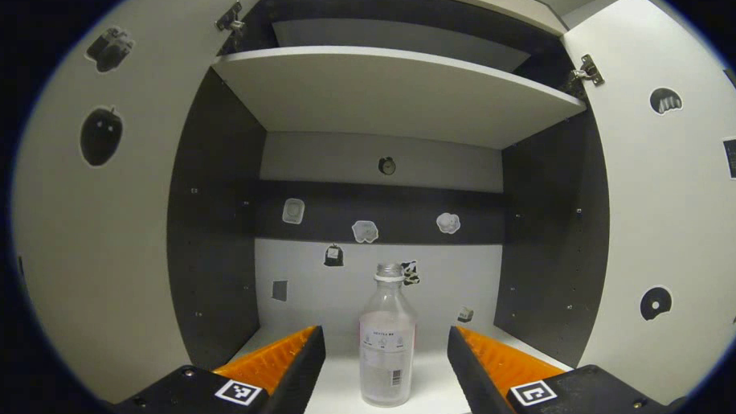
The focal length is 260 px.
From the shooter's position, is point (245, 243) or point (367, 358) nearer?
point (367, 358)

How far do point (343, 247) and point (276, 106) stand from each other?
29.3cm

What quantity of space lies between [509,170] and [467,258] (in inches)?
8.53

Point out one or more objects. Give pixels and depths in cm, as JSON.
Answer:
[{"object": "bottle", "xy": [388, 342], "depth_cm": 19.7}, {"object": "open cabinet", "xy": [390, 157], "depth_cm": 47.2}]

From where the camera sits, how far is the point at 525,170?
1.313 ft

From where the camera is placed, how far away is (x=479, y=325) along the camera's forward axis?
0.445 m

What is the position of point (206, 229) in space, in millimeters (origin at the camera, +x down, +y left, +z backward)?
(28, 196, -265)

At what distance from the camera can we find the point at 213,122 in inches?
10.17

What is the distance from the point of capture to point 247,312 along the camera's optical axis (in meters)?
0.372

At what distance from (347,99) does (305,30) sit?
20.4cm

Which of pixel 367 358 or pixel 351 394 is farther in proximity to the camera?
pixel 351 394

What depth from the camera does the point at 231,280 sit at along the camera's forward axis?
1.077 feet

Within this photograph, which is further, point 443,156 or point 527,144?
point 443,156

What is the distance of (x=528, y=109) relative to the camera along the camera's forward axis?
29.3cm

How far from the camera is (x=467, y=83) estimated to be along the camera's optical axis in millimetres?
264

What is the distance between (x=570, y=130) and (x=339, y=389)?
519 mm

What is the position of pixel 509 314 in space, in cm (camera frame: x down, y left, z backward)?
(23.5, -26.9, -40.1)

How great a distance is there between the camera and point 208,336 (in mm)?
231
